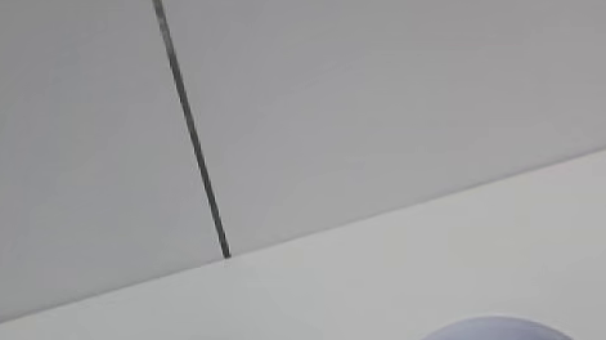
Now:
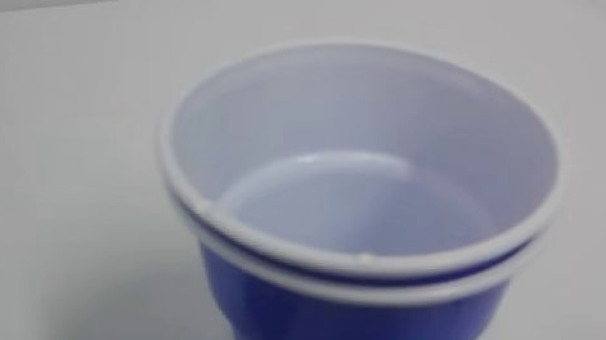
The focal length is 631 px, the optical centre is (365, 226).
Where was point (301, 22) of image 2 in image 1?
[446, 234]
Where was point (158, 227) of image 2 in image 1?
out of view
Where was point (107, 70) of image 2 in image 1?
[317, 293]
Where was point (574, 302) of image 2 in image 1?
out of view
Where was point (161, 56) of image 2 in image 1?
[351, 277]
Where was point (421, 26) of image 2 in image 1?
[540, 224]
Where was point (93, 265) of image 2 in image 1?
out of view
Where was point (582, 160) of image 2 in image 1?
out of view
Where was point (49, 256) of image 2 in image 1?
out of view
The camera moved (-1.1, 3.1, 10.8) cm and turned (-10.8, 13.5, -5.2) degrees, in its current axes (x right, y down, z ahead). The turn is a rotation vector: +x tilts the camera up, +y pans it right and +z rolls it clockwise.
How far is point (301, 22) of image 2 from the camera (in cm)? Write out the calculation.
Match in image 1: (446, 234)
Lens distortion: small
With the camera's turn undone = (446, 234) rotated by (10.8, -13.5, 5.2) degrees = (301, 114)
Shift in y = 114 - 22 = 92 px
Pixels from centre = 114 - 226 = -112 px
Depth = (focal length * move down - pixels from centre * move ahead) / shift = (631 * 3.1 - (-112) * 10.8) / 92 = (1956.1 - (-1209.6)) / 92 = 3165.7 / 92 = 34.4 cm
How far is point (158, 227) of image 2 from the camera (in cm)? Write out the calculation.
Match in image 1: out of view, so can't triangulate
Estimated depth: about 21.5 cm
